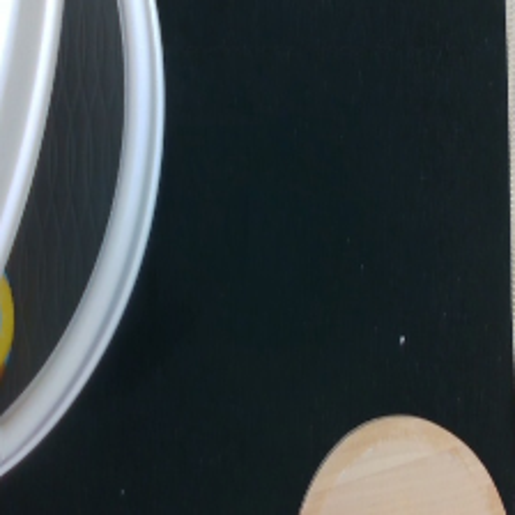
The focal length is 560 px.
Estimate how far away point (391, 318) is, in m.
0.328
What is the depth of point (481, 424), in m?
0.326
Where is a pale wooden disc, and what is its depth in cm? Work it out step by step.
Location: (403, 472)
Opposite edges: (320, 465), (483, 465)
Apparent size = 483 - 320 = 163 px
Real size ≈ 9.2 cm
Depth = focal length · real size / apparent size = 560 · 9.2 / 163 = 31.6 cm
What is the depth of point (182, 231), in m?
0.329
